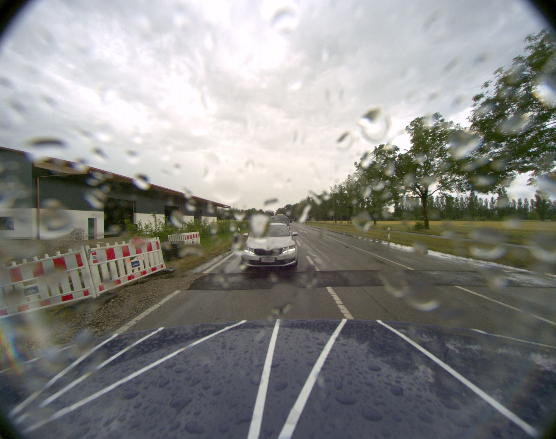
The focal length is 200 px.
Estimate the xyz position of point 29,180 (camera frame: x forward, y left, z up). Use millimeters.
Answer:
(18712, 23888, 3975)

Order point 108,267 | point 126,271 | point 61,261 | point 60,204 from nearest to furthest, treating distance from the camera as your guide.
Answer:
point 108,267
point 126,271
point 61,261
point 60,204

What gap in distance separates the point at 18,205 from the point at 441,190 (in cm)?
4472

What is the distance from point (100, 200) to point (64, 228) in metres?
5.61

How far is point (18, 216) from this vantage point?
738 inches

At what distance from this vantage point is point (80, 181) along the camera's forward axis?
23.2m

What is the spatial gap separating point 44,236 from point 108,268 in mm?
25125

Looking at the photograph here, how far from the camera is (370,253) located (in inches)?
357

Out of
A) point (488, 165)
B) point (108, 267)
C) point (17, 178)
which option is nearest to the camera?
point (108, 267)

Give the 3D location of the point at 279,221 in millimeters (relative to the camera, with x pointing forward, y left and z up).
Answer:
(18346, 1, -25)

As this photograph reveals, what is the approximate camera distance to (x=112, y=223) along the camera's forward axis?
39.3 metres

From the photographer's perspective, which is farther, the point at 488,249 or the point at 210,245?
the point at 210,245

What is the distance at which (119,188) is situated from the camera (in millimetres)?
28846

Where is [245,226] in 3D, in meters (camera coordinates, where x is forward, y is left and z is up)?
(40.39, 7.02, -0.89)

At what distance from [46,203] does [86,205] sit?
13.6ft

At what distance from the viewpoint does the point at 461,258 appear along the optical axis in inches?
315

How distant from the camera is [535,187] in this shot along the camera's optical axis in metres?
13.9

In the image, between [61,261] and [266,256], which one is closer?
[266,256]

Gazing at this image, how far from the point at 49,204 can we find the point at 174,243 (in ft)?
66.7

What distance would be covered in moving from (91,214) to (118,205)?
3776 cm

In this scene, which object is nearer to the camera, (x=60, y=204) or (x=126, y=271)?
(x=126, y=271)

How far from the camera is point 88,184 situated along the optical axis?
2411cm

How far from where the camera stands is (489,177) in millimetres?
12082
